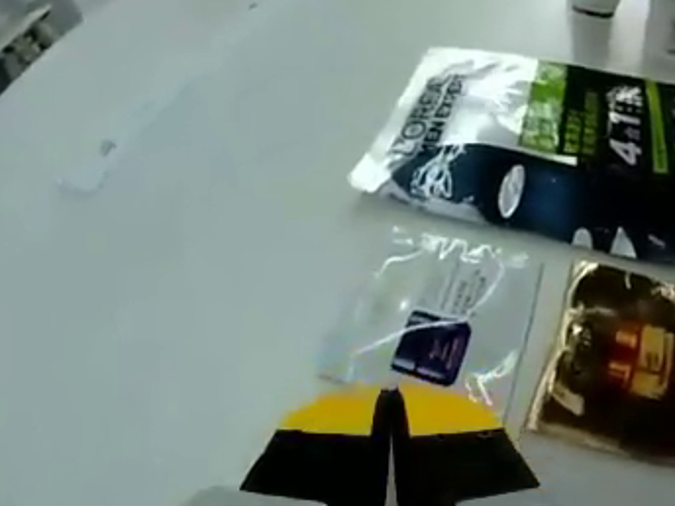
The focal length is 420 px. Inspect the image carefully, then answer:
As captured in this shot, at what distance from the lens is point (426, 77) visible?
7.91 inches

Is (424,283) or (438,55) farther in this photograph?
(438,55)

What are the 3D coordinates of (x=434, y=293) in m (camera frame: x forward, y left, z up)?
(0.143, -0.034, -0.015)

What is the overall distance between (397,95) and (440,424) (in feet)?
0.565

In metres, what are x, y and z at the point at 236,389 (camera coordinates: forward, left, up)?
(0.143, 0.037, -0.050)

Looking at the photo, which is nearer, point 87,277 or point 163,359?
point 163,359

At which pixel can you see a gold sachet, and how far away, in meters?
[624, 359], 0.107 meters

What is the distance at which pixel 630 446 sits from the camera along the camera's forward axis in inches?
3.68

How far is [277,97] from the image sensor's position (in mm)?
235

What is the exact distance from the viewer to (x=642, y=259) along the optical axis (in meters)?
0.122

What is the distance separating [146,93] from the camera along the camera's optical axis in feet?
0.969

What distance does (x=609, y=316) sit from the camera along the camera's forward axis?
11.6 cm

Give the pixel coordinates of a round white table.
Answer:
(130, 275)

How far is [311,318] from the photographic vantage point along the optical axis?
0.151 metres

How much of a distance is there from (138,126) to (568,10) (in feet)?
1.045

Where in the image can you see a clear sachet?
(432, 316)

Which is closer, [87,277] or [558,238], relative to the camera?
[558,238]

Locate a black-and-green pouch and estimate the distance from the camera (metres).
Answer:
(550,157), 0.154 metres

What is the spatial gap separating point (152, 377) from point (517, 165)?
6.83 inches

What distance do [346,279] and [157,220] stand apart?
11.1 cm

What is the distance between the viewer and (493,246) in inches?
5.75
